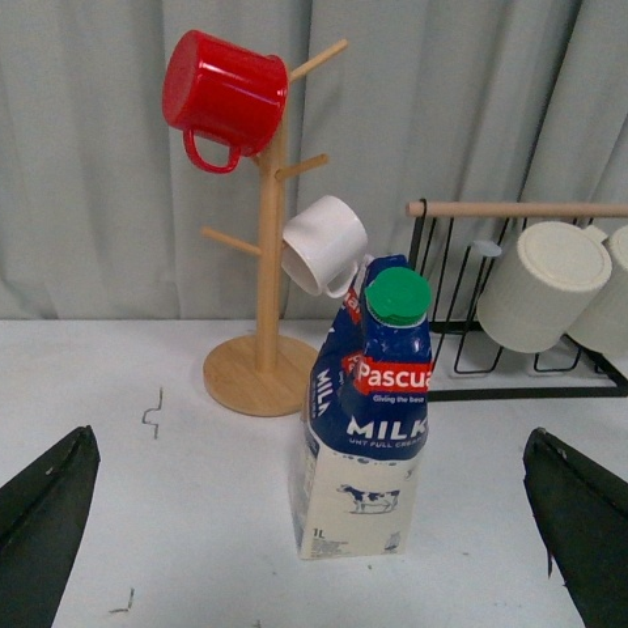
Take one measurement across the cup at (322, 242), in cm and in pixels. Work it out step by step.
Physical span: about 8.4 cm
Edges: (301, 286), (343, 202)
Span in the image = sqrt((343 - 301)^2 + (286 - 202)^2) = 94 px
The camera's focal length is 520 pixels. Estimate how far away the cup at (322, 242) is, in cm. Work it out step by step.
Depth = focal length * physical span / span in the image = 520 * 8.4 / 94 = 46.5 cm
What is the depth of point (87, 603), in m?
0.33
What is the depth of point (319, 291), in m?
0.47
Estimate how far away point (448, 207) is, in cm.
46.8
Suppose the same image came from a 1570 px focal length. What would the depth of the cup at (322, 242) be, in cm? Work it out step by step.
Depth = focal length * physical span / span in the image = 1570 * 8.4 / 94 = 140.3 cm
